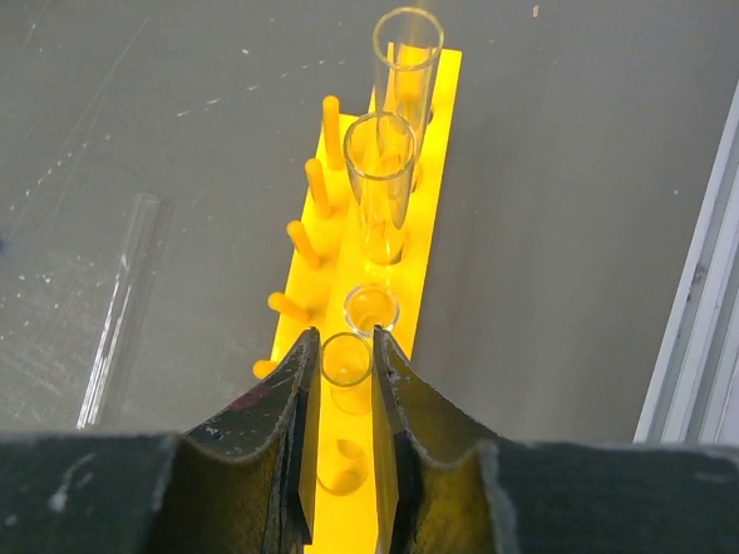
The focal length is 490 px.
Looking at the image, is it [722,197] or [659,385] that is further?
[722,197]

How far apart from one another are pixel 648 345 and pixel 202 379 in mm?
268

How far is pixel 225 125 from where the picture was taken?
0.33 metres

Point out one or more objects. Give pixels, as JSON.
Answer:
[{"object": "yellow rack", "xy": [444, 112]}, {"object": "clear glass tube", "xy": [345, 362]}]

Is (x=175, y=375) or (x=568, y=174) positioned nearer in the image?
(x=175, y=375)

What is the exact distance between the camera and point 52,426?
0.29 m

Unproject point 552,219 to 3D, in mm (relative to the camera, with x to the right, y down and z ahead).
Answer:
(115, -36, 310)

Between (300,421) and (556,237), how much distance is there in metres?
0.26

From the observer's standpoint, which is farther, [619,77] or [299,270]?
[619,77]

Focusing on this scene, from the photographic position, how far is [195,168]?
1.047ft

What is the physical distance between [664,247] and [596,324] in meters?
0.07

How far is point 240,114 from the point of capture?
327 mm

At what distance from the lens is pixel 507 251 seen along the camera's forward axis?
1.005ft

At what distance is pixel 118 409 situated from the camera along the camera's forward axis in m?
0.29

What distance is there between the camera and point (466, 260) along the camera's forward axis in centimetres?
30.6

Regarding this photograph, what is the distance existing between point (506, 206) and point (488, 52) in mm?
111

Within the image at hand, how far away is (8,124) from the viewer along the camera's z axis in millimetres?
327

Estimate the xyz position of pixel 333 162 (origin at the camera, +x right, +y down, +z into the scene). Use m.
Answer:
(-0.022, -0.070, 0.301)
